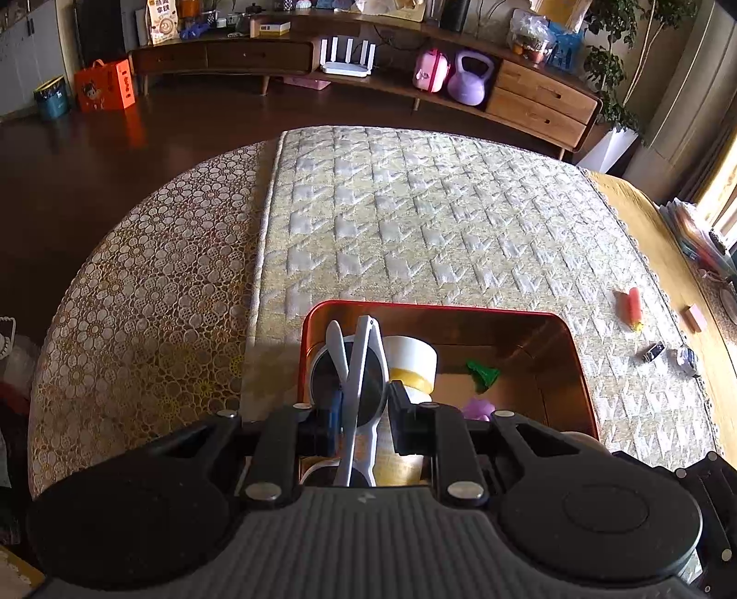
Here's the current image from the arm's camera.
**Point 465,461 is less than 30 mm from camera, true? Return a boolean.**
false

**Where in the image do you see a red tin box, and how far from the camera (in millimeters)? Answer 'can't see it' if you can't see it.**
441,312, 210 mm

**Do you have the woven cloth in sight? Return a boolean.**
true

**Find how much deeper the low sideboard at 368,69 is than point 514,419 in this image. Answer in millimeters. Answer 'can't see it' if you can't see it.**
It's 1292 mm deeper.

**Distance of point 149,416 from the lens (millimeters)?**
Point 149,416 sits about 204 mm away.

